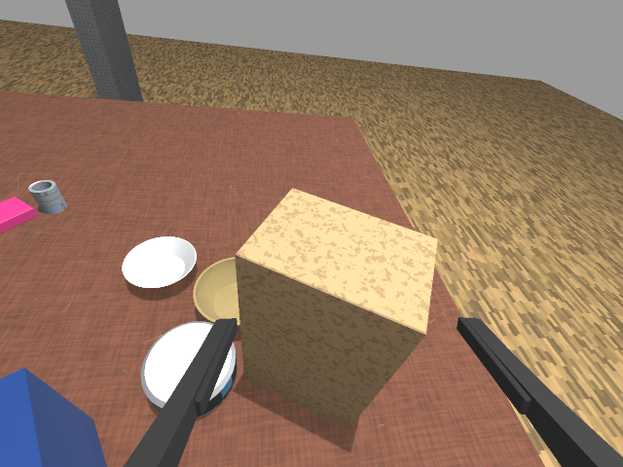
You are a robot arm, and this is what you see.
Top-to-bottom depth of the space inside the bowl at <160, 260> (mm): 19
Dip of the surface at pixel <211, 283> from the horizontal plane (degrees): 56
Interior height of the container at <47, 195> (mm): 33
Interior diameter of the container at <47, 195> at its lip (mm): 22
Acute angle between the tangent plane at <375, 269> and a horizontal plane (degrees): 0
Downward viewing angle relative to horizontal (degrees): 43
